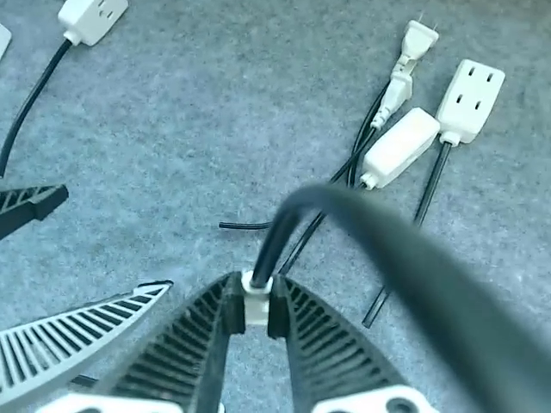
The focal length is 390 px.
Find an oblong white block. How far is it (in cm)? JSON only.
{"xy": [400, 146], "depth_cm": 23.4}
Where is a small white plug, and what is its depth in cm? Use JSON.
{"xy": [256, 305], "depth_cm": 12.2}
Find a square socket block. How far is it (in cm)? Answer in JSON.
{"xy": [468, 101], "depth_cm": 24.8}
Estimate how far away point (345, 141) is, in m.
0.268
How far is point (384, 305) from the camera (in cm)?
23.5
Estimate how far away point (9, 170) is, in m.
0.284
